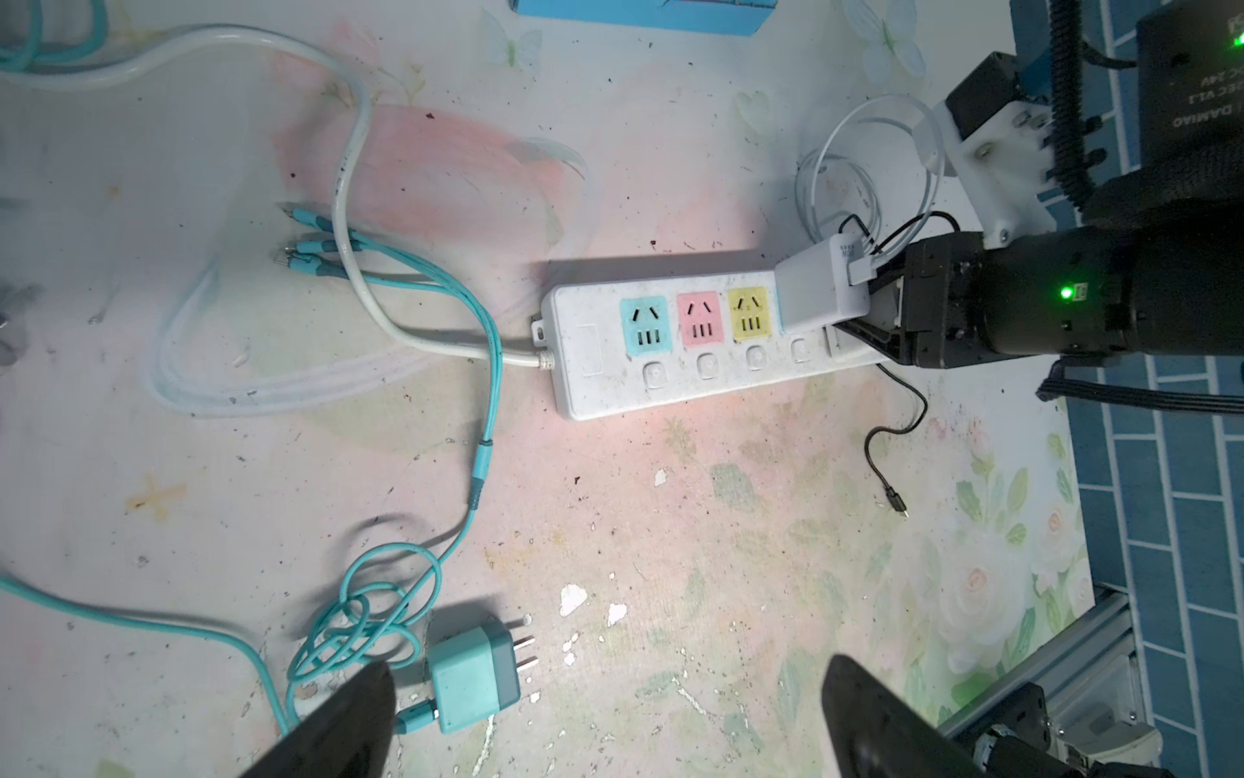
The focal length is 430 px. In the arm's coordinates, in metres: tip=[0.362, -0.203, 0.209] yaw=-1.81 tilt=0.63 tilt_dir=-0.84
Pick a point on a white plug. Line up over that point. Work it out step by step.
White plug: pixel (818, 298)
Going straight down, the gripper lands at: (493, 515)
Gap right in the picture ≈ 0.197 m
Gap up in the picture ≈ 0.128 m
Picture right, in the arm's axes = (cos(yaw), sin(yaw)) = (cos(-1.81), sin(-1.81)) = (-0.237, -0.972)
Picture up, in the arm's axes = (-sin(yaw), cos(yaw)) = (0.972, -0.237)
Move = gap right × picture right + gap up × picture up = 0.197 × (-0.237, -0.972) + 0.128 × (0.972, -0.237) = (0.078, -0.222) m
New position = tip + move = (0.362, -0.203) + (0.078, -0.222) = (0.440, -0.425) m
Distance to move = √(0.078² + (-0.222)²) = 0.235 m
Lined up before the move (within 0.02 m)? 0.235 ≥ 0.02, so no
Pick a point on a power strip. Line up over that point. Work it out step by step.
Power strip: pixel (654, 341)
Going straight down, the gripper lands at: (493, 515)
Gap right in the picture ≈ 0.096 m
Gap up in the picture ≈ 0.102 m
Picture right, in the arm's axes = (cos(yaw), sin(yaw)) = (cos(-1.81), sin(-1.81)) = (-0.237, -0.972)
Picture up, in the arm's axes = (-sin(yaw), cos(yaw)) = (0.972, -0.237)
Move = gap right × picture right + gap up × picture up = 0.096 × (-0.237, -0.972) + 0.102 × (0.972, -0.237) = (0.076, -0.117) m
New position = tip + move = (0.362, -0.203) + (0.076, -0.117) = (0.438, -0.320) m
Distance to move = √(0.076² + (-0.117)²) = 0.140 m
Lined up before the move (within 0.02 m)? 0.140 ≥ 0.02, so no
